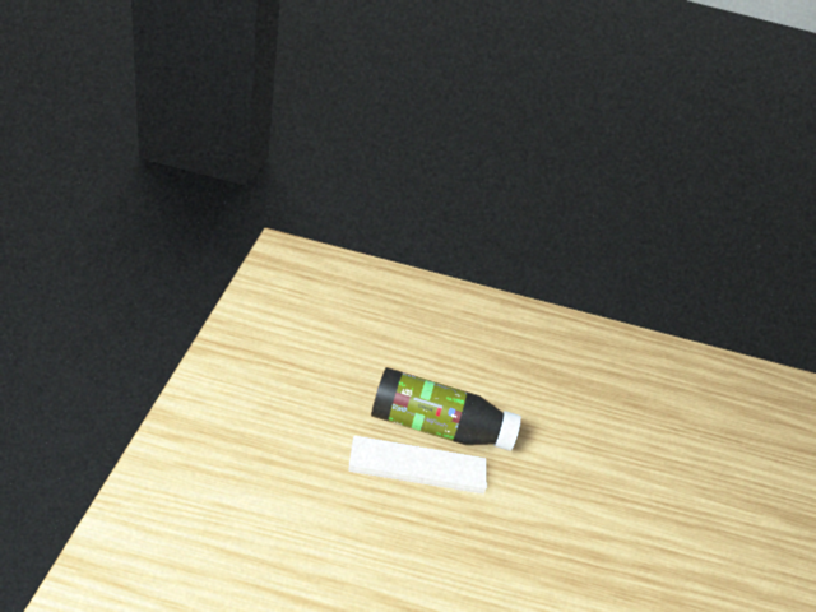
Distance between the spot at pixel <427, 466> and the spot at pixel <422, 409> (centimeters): 4.3 centimeters
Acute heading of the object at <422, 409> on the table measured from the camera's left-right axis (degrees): 13°
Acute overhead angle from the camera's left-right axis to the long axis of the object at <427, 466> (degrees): 4°
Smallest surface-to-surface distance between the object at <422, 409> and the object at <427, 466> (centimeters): 0.8 centimeters
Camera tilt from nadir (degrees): 51°
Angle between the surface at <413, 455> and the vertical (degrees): 90°
